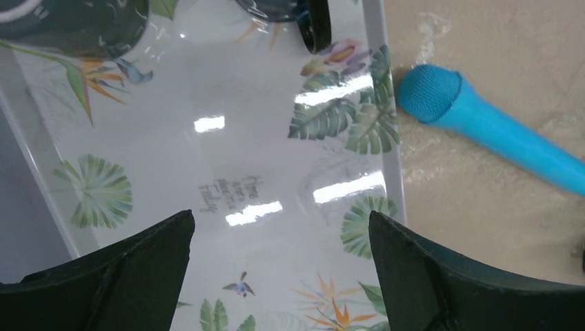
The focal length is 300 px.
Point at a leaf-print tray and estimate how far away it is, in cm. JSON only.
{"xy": [242, 134], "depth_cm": 26.1}
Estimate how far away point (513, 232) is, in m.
0.32
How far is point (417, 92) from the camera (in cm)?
23.1
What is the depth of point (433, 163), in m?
0.29
